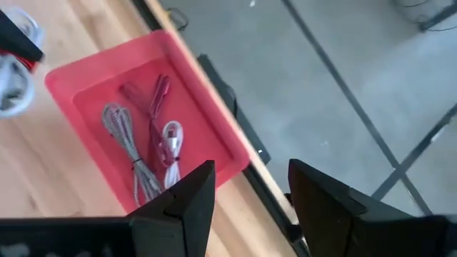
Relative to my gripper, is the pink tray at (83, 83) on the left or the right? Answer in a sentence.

Aligning the TCP with the pink tray at (83, 83) requires a shift to the left.

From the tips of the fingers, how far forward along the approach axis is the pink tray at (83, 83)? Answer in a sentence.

Looking down the gripper's axis, the fingertips are behind the pink tray at (83, 83) by 269 mm.

